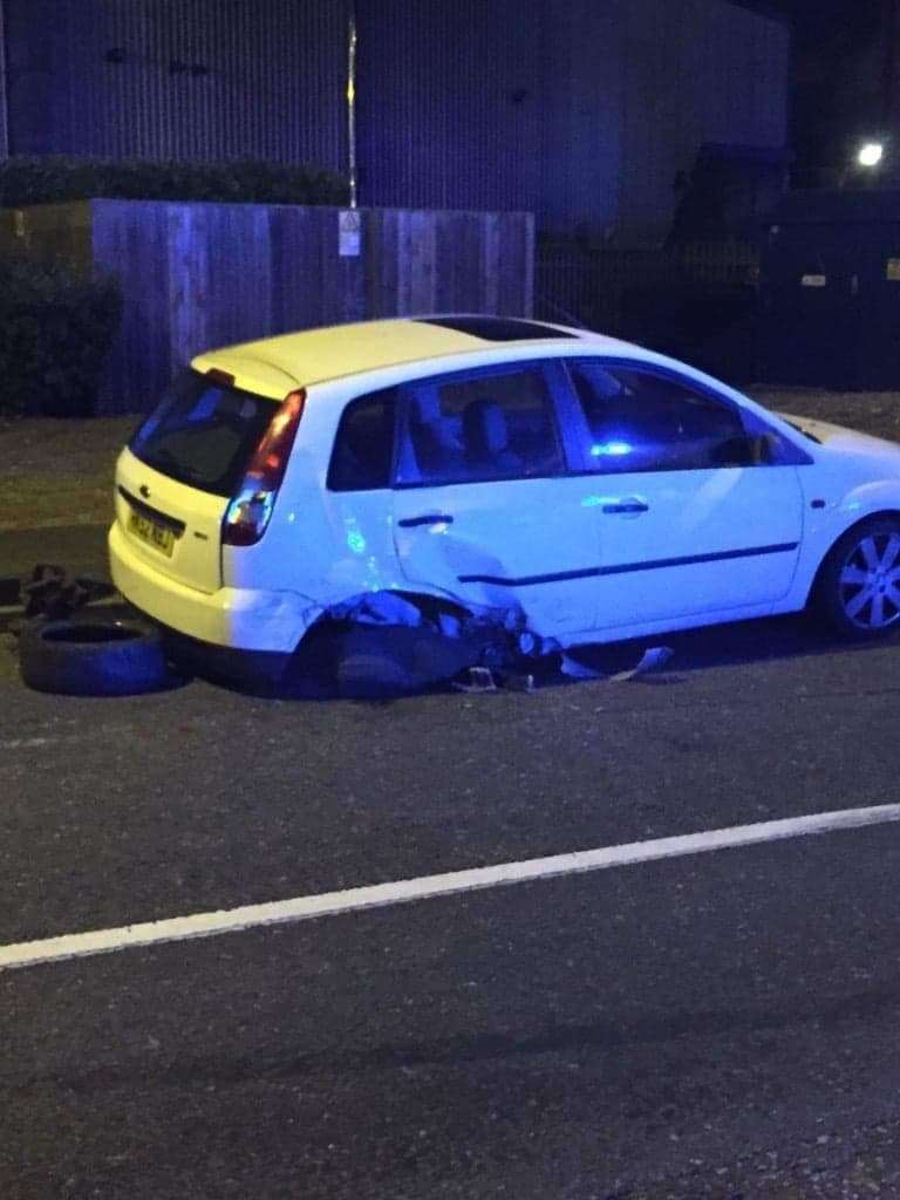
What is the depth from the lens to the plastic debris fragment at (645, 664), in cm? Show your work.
Opposite edges: (610, 679), (673, 652)
Physical size across the line of sight ≈ 32.7 cm
Apparent size = √((673 - 610)² + (679 - 652)²) = 69 px
Focal length ≈ 1650 px
Depth = focal length · physical size / apparent size = 1650 · 32.7 / 69 = 782.0 cm
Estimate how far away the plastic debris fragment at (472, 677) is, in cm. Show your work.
Opposite edges: (453, 686), (497, 684)
Physical size across the line of sight ≈ 20.0 cm
Apparent size = √((497 - 453)² + (686 - 684)²) = 44 px
Depth = focal length · physical size / apparent size = 1650 · 20.0 / 44 = 750.0 cm
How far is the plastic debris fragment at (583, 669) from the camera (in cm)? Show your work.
Opposite edges: (561, 654), (602, 677)
Physical size across the line of sight ≈ 21.9 cm
Apparent size = √((602 - 561)² + (677 - 654)²) = 47 px
Depth = focal length · physical size / apparent size = 1650 · 21.9 / 47 = 768.8 cm
